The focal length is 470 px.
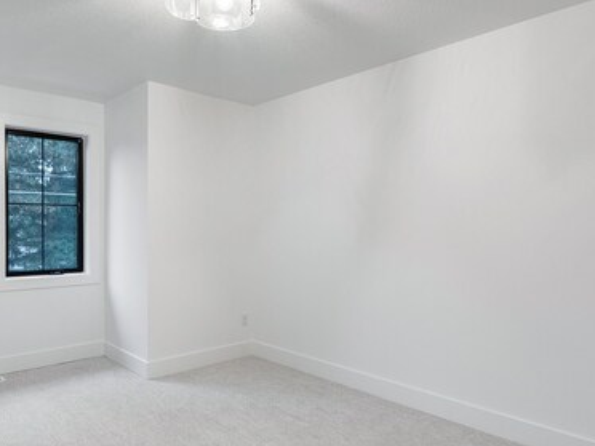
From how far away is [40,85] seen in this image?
376 cm

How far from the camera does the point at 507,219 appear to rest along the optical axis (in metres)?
2.94

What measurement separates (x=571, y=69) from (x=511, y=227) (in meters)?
0.92

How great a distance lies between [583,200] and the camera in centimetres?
267

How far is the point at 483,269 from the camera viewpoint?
3.03 meters

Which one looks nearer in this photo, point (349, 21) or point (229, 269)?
point (349, 21)

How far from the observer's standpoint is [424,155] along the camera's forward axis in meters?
3.31

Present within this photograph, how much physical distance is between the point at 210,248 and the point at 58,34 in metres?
2.16

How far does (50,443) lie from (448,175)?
2947 millimetres

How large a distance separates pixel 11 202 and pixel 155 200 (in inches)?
51.8

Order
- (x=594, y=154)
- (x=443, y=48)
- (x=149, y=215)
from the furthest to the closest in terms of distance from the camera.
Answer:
(x=149, y=215)
(x=443, y=48)
(x=594, y=154)

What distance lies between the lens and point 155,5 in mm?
2466

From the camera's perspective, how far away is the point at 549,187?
2.79 metres

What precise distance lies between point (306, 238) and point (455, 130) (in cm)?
153

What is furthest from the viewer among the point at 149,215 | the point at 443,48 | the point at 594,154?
the point at 149,215

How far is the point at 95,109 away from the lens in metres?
4.30

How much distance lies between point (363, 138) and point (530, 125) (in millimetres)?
1172

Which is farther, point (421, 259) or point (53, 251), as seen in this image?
point (53, 251)

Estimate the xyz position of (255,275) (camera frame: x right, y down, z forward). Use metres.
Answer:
(-0.43, 0.51, 4.55)

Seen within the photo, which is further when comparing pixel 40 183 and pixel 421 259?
pixel 40 183

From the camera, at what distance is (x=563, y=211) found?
274 cm

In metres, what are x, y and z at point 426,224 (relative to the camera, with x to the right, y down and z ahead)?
(0.86, 0.01, 3.30)

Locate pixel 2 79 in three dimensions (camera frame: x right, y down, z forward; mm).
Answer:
(-2370, -1155, 3569)
